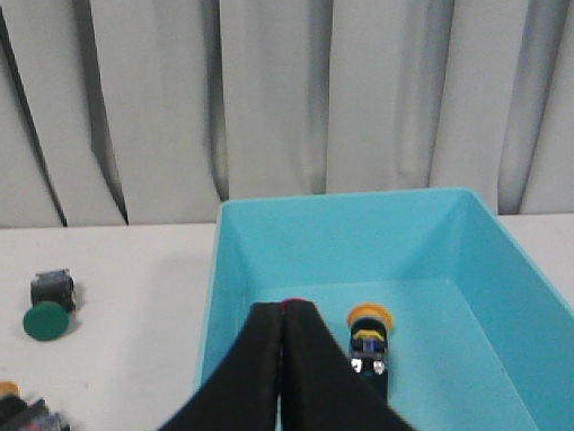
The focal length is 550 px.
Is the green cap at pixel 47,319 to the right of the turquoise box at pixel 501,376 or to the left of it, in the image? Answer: Left
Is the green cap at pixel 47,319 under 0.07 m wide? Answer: Yes
